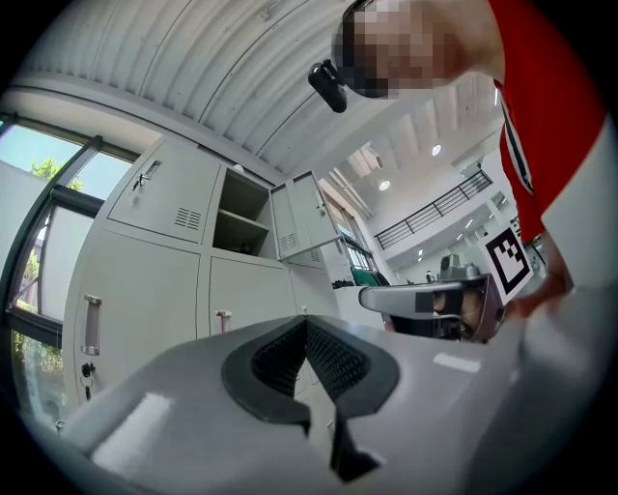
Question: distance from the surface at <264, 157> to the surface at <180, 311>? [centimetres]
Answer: Around 189.3 centimetres

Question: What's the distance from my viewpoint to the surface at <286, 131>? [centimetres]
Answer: Around 139.3 centimetres

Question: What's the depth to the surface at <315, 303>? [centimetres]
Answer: Around 60.2 centimetres

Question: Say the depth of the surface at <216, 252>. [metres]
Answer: Around 0.387 metres

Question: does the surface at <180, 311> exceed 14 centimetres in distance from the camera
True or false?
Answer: True

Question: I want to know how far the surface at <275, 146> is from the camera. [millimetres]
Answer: Around 1537 millimetres

